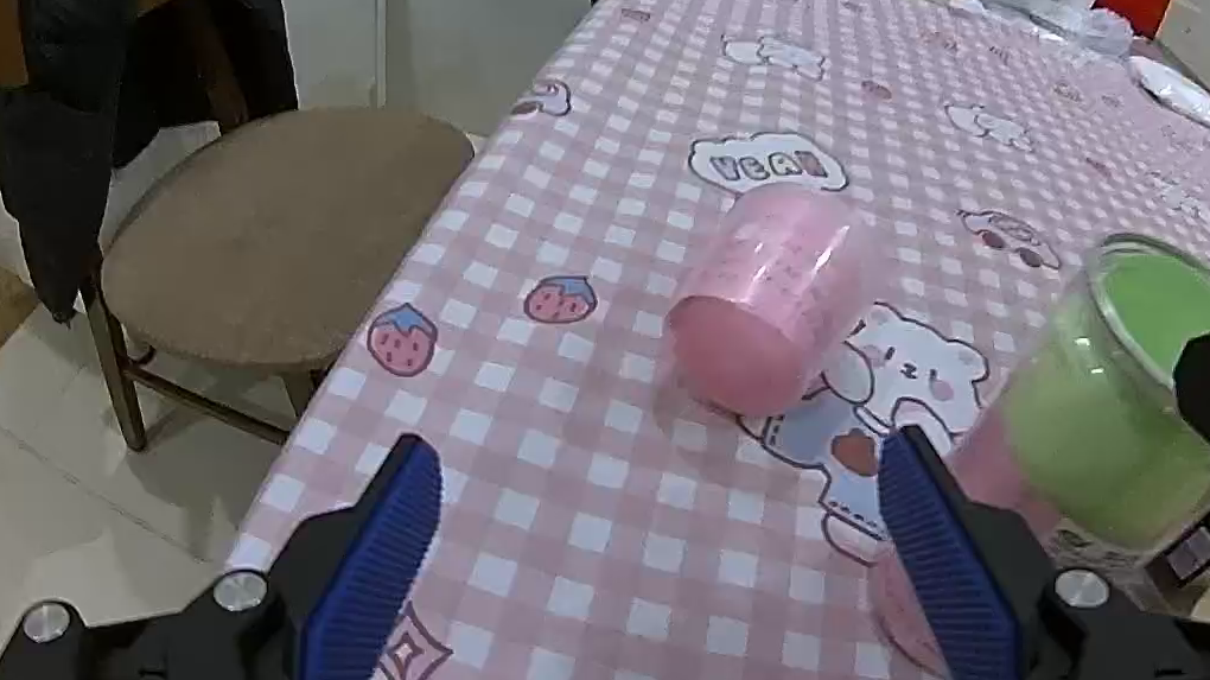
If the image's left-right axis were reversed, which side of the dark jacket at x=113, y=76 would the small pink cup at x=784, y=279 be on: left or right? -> left
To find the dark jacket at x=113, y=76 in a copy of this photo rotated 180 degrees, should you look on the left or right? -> right
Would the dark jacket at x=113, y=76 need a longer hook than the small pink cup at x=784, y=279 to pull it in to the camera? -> yes
